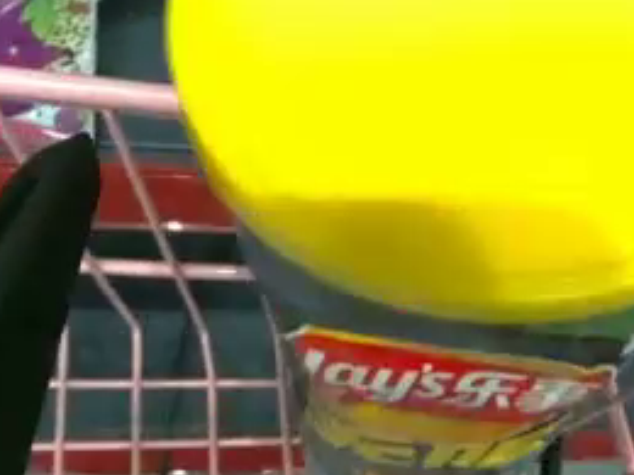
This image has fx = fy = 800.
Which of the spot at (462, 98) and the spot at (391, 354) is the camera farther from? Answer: the spot at (391, 354)
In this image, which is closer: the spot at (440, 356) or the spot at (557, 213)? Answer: the spot at (557, 213)
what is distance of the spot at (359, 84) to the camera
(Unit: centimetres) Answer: around 8.1cm
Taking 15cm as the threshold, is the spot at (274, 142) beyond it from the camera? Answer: nope
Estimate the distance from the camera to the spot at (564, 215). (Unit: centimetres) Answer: around 7.5cm
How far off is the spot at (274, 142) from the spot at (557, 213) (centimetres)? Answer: around 2.9cm
